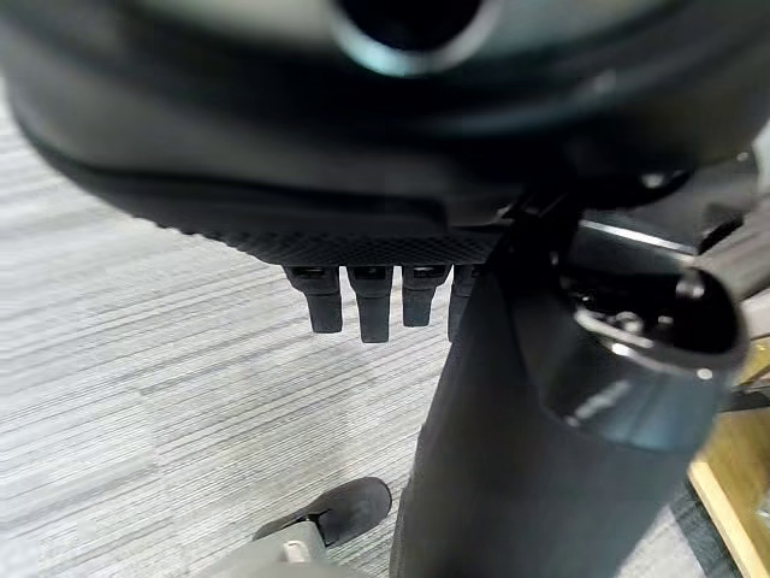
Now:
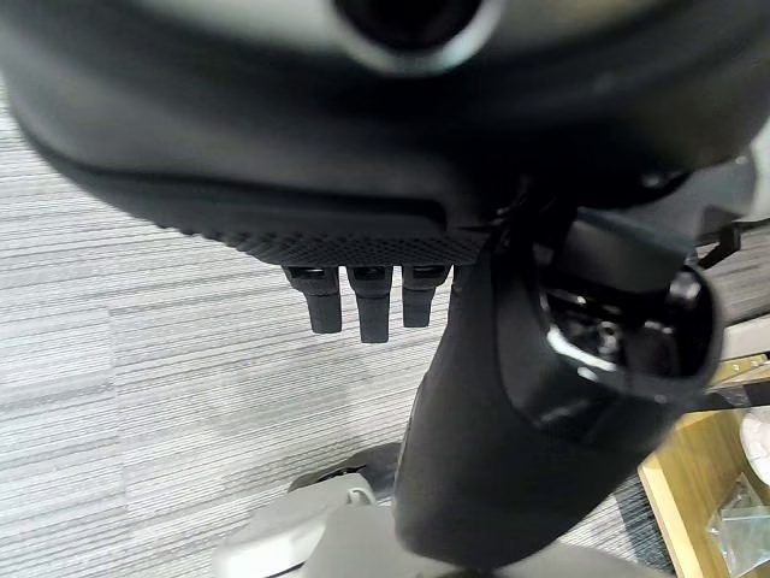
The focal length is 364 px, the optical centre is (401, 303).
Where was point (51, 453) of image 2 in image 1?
[107, 544]
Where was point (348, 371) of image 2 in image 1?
[385, 410]
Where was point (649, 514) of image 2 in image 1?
[694, 499]
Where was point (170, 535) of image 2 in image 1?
out of view
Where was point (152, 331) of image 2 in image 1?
[185, 404]
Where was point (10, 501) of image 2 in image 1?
out of view
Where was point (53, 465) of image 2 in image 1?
[112, 556]
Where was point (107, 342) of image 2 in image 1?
[144, 423]
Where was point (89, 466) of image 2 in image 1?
[149, 552]
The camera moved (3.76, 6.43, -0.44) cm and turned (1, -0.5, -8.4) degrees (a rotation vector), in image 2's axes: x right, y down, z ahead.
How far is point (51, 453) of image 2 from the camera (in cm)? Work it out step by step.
Same point in image 1: (107, 544)
Lens distortion: small
With the camera's turn undone = (107, 544) rotated by (-1, 0.5, 8.4) degrees = (77, 506)
Parallax in y = 506 − 453 = 53 px
Pixels from centre = 506 − 303 = 203 px
Depth = (focal length × move down − pixels from centre × move ahead) / parallax = (364 × 6.43 − 203 × (-0.44)) / 53 = (2340.52 − (-89.32)) / 53 = 2429.84 / 53 = 45.8 cm
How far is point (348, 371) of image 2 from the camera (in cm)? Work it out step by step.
Same point in image 1: (385, 410)
Lens distortion: small
With the camera's turn undone = (385, 410) rotated by (-1, 0.5, 8.4) degrees = (372, 414)
Parallax in y = 414 − 371 = 43 px
Pixels from centre = 414 − 303 = 111 px
Depth = (focal length × move down − pixels from centre × move ahead) / parallax = (364 × 6.43 − 111 × (-0.44)) / 43 = (2340.52 − (-48.84)) / 43 = 2389.36 / 43 = 55.6 cm
